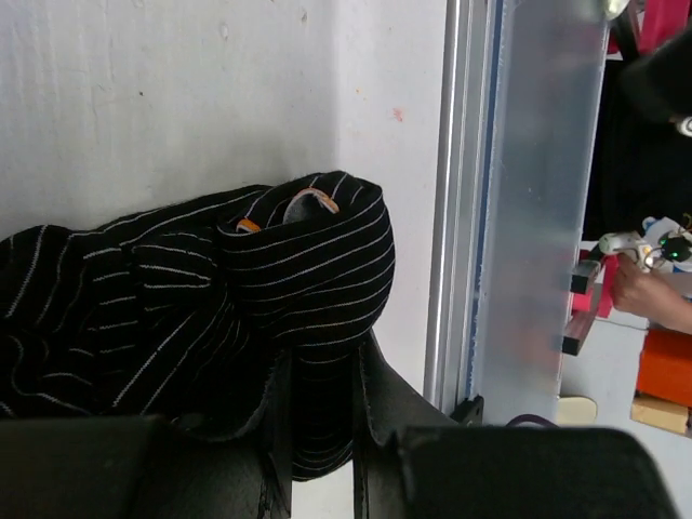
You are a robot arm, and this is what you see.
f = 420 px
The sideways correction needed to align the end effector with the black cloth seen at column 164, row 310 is 3.7 cm to the left.
